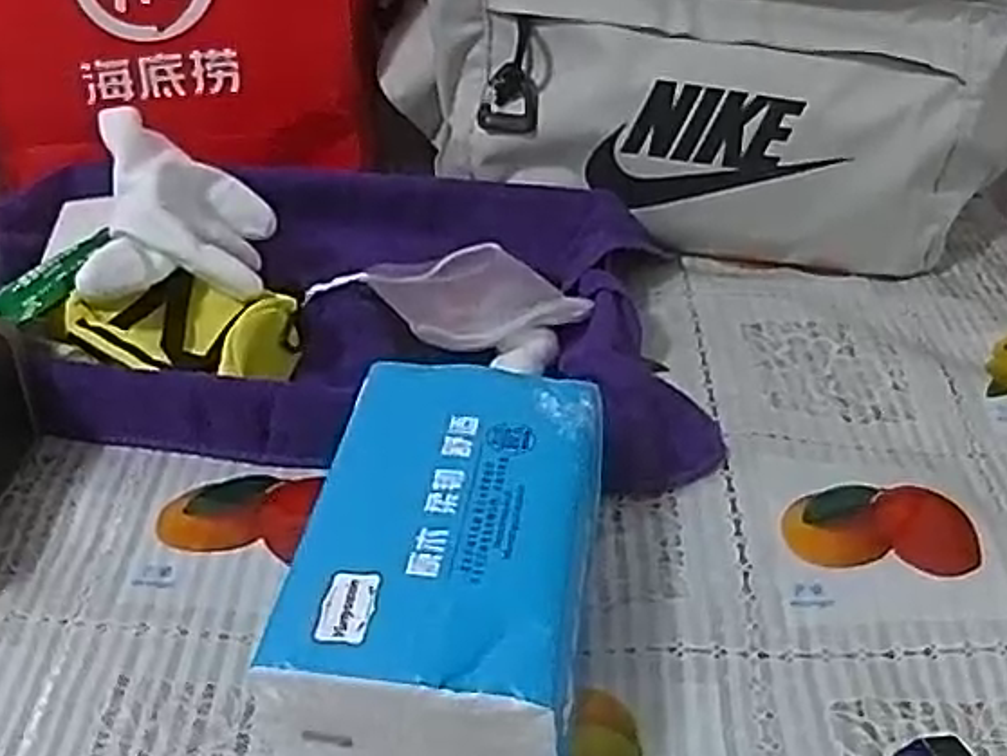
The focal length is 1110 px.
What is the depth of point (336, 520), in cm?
35.3
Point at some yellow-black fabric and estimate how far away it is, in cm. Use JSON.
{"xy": [192, 329], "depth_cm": 50.3}
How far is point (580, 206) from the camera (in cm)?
58.5
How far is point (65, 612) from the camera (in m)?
0.400
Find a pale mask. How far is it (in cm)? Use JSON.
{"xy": [470, 295], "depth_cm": 53.8}
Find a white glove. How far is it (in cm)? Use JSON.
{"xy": [174, 208], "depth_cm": 51.3}
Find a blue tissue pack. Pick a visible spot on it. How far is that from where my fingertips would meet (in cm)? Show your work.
Where the fingertips would meet: pixel (443, 736), depth ≈ 12.9 cm
Blue tissue pack: pixel (444, 583), depth ≈ 32.3 cm
Ahead = object depth - fingertip depth = 32.3 - 12.9 = 19.4 cm
Right of the fingertips ≈ 0.2 cm
Down from the fingertips ≈ 0.8 cm
Distance = √(ahead² + right² + down²) = √(19.4² + 0.2² + 0.8²) = 19.4 cm
